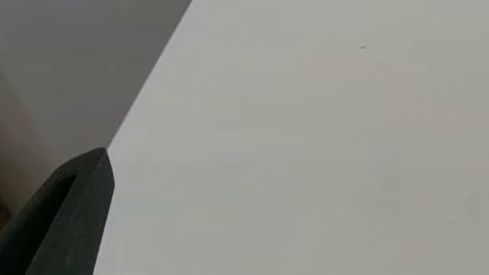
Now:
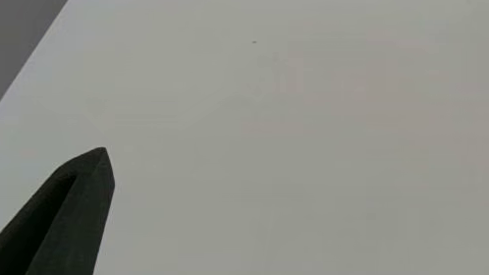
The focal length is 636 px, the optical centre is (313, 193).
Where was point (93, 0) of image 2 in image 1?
[209, 10]
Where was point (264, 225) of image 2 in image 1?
[373, 233]
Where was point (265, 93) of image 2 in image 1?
[373, 99]
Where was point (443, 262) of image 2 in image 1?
out of view
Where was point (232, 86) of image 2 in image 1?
[341, 93]
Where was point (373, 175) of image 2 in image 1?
[482, 183]
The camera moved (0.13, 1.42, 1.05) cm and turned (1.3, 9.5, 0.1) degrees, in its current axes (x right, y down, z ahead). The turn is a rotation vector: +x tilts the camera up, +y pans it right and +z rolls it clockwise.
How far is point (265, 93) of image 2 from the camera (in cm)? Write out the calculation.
Same point in image 1: (373, 99)
Lens distortion: small
With the camera's turn undone = (373, 99) rotated by (-1.3, -9.5, -0.1) degrees = (267, 114)
Shift in y = 114 - 93 = 21 px
Pixels from centre = 114 - 193 = -79 px
Depth = (focal length * move down - pixels from centre * move ahead) / shift = (636 * 1.42 - (-79) * 1.05) / 21 = (903.12 - (-82.95)) / 21 = 986.07 / 21 = 47.0 cm
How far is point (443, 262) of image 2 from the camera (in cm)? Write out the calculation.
Same point in image 1: out of view, so can't triangulate
Depth ≈ 35.3 cm
